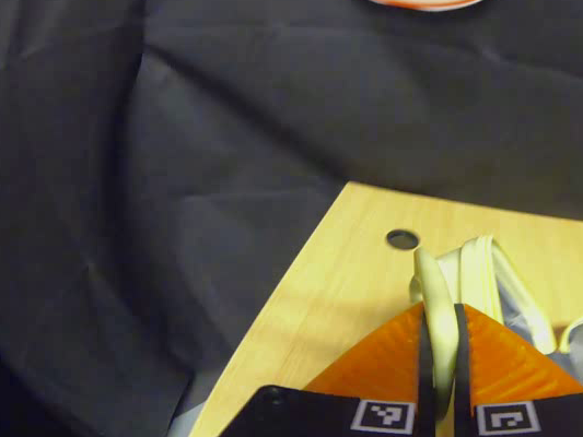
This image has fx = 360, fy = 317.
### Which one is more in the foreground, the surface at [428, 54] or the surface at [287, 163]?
the surface at [428, 54]

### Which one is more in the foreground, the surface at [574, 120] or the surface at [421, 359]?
the surface at [421, 359]

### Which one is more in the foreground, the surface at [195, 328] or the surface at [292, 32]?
the surface at [292, 32]

